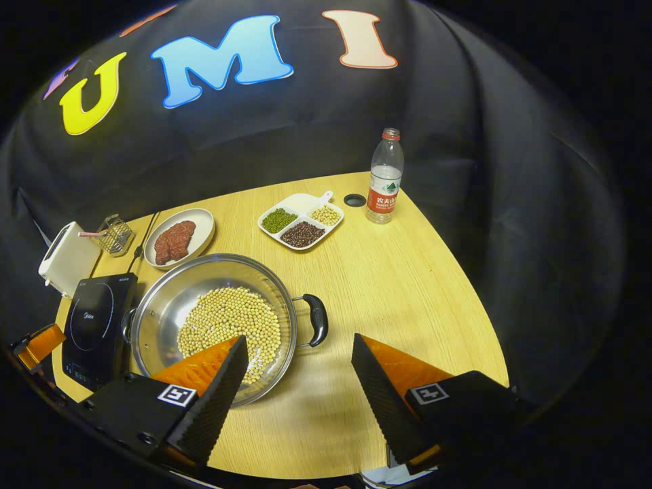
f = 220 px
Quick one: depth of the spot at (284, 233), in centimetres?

43.7 centimetres.

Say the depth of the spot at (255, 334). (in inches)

11.8 inches.

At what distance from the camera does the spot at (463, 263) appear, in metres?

0.760 metres.

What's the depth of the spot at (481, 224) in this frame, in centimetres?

63.7 centimetres.

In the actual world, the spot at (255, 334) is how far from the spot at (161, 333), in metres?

0.171 metres.

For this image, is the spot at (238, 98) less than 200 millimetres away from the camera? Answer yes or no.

No.

